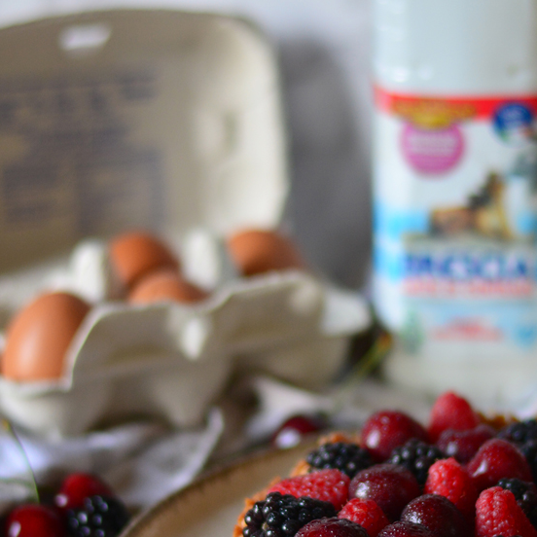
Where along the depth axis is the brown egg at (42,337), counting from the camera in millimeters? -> 552
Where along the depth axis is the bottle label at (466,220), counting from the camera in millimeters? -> 603
